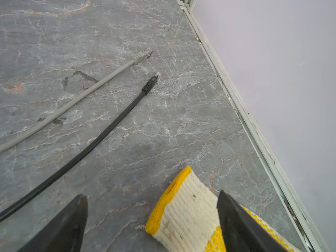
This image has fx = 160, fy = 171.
Fingertips to the glove located at 187,212: how far?
(A) 4.8 centimeters
(B) 16.8 centimeters
(C) 9.0 centimeters
(C) 9.0 centimeters
